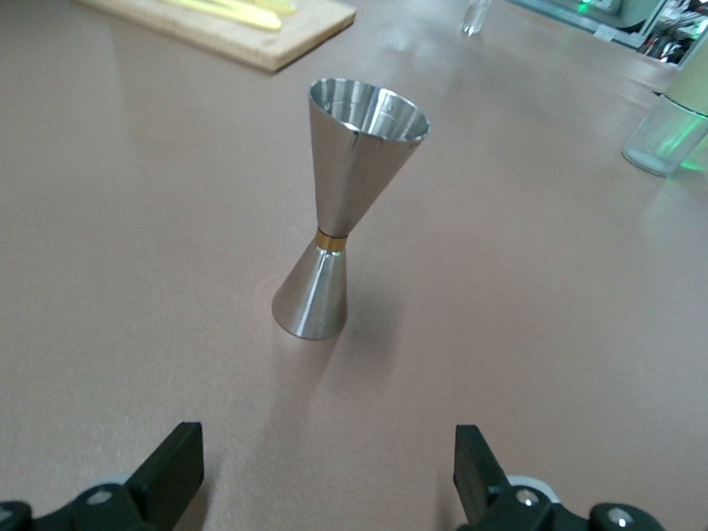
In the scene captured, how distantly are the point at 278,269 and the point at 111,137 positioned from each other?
16.2cm

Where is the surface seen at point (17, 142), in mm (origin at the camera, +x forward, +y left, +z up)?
(263, 211, 79)

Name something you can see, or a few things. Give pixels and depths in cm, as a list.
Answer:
- jigger (343, 221): 17.8 cm

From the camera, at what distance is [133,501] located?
109 millimetres

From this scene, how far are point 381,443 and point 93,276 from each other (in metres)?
0.158

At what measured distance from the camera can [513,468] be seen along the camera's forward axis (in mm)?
194

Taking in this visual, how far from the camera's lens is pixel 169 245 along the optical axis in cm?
23.6

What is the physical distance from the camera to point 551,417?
0.725 feet

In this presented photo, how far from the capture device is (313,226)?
0.284 m

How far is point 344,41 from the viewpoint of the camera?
614 millimetres

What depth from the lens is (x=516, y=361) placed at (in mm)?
244

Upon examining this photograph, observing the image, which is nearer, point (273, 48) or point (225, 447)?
point (225, 447)

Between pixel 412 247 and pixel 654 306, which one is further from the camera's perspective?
pixel 654 306

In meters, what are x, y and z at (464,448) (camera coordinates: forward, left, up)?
(0.136, -0.034, -0.057)

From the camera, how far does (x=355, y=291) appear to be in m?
0.250

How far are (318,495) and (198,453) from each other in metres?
0.049

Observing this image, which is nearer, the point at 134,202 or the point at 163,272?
the point at 163,272

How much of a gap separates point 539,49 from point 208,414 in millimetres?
1122
